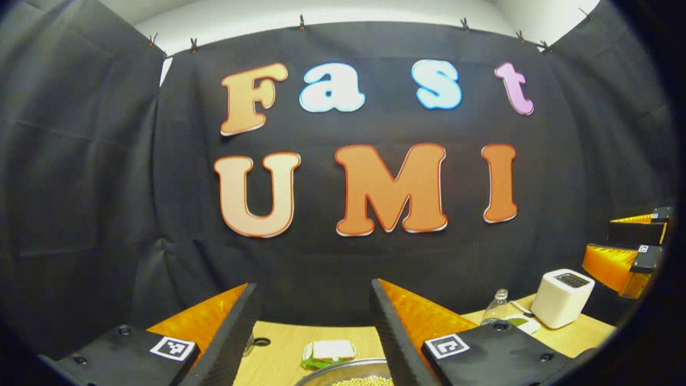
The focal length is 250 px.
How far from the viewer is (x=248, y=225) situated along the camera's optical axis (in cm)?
69.6

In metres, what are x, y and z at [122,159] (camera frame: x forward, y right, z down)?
(0.508, -0.676, -0.103)

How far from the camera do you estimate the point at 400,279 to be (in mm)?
688

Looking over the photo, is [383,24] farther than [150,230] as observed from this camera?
Yes

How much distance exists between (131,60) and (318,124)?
79.0 centimetres

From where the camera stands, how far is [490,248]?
696mm

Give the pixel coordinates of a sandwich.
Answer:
(328, 352)

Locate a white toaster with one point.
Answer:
(564,298)

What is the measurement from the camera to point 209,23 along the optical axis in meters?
1.059

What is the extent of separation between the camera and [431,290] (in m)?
0.696

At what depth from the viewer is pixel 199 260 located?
710 mm

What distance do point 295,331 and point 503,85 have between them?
1257 millimetres

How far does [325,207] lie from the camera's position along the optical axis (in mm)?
688

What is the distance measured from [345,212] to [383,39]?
73.0cm

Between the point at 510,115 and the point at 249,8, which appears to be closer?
the point at 510,115

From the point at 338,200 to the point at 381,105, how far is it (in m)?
0.354

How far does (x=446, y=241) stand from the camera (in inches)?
26.91

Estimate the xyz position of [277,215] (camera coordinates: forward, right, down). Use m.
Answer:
(0.693, -0.191, 0.077)

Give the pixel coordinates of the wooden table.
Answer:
(270, 374)

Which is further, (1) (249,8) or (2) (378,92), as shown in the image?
(1) (249,8)
